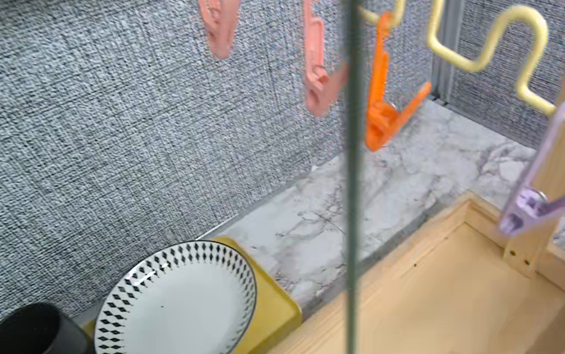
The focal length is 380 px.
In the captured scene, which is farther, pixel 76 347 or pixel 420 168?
pixel 420 168

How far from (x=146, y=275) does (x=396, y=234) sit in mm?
370

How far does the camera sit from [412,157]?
68.3cm

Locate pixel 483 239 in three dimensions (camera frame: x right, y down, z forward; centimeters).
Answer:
(30.6, 8.8, 52.1)

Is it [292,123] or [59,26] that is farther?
[292,123]

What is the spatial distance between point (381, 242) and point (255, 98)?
288mm

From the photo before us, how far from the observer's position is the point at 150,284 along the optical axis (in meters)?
0.546

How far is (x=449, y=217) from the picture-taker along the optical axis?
0.514 meters

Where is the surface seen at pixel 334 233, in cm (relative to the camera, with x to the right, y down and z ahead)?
(8.7, 8.6, 58.4)

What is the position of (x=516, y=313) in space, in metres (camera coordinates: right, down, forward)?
(0.305, 0.165, 0.432)

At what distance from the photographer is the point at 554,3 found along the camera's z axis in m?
0.600

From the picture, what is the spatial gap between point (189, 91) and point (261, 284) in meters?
0.269

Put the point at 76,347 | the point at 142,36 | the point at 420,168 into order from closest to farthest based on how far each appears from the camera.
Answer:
the point at 76,347, the point at 142,36, the point at 420,168

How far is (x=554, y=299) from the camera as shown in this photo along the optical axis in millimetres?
435

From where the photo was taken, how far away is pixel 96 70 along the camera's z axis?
1.617 feet

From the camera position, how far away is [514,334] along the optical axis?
1.354ft

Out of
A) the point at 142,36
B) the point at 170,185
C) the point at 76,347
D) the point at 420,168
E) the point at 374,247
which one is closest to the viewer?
the point at 76,347

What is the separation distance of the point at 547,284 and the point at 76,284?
66.2cm

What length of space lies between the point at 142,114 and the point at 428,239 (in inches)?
16.43

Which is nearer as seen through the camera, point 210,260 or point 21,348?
point 21,348

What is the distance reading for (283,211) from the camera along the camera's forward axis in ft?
2.091

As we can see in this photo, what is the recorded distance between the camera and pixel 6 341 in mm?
446

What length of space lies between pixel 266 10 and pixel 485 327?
0.501 metres
